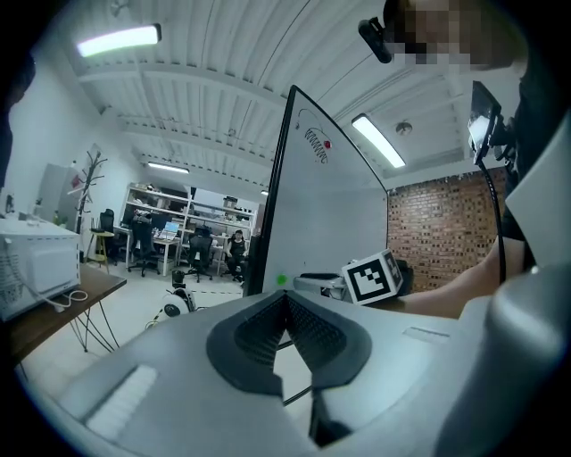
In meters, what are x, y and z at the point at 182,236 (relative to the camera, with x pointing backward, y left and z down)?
(-3.176, 2.823, 0.276)

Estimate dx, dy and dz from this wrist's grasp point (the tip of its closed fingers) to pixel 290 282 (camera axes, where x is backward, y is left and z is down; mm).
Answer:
(-241, -6, 98)

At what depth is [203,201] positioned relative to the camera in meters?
3.723

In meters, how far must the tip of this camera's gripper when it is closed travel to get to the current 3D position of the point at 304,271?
0.289

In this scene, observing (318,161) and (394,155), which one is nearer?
(318,161)

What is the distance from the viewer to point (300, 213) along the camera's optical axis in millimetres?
374

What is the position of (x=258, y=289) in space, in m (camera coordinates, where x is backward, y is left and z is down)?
(-0.287, 0.062, 0.143)

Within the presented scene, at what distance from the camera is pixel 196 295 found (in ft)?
6.373

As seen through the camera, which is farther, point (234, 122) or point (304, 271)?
point (234, 122)

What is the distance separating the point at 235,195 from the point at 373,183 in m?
3.843

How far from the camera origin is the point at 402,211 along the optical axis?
2023 mm

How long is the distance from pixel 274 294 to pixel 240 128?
105.88 inches

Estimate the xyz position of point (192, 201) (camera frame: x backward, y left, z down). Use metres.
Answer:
(-3.468, 2.730, -0.754)

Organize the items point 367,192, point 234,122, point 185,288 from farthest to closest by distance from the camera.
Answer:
point 234,122 → point 185,288 → point 367,192

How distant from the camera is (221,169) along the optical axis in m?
3.459

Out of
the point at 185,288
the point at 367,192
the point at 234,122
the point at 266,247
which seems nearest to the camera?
the point at 266,247

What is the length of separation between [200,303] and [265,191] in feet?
11.273

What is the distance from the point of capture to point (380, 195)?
2.989 feet

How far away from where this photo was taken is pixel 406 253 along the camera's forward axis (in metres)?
1.851

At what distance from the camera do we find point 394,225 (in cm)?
212.8

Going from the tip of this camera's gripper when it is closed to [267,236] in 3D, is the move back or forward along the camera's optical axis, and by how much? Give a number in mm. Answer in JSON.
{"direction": "forward", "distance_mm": 198}

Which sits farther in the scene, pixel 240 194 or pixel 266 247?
pixel 240 194

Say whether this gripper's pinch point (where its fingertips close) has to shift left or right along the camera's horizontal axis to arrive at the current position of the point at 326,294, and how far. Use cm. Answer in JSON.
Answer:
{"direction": "right", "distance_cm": 6.8}

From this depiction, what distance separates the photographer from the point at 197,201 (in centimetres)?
359.6

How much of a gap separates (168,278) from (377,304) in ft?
10.969

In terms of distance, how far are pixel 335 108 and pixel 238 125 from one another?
5.100 feet

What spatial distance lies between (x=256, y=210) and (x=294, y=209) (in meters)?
3.912
